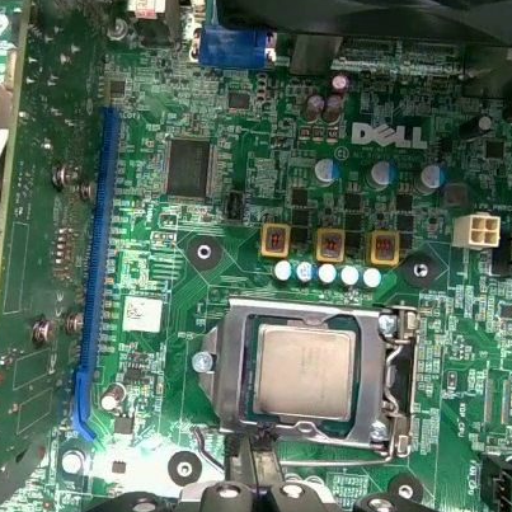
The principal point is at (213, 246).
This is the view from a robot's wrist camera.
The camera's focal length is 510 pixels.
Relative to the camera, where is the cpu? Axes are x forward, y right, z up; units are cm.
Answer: (16.7, 3.0, -4.1)
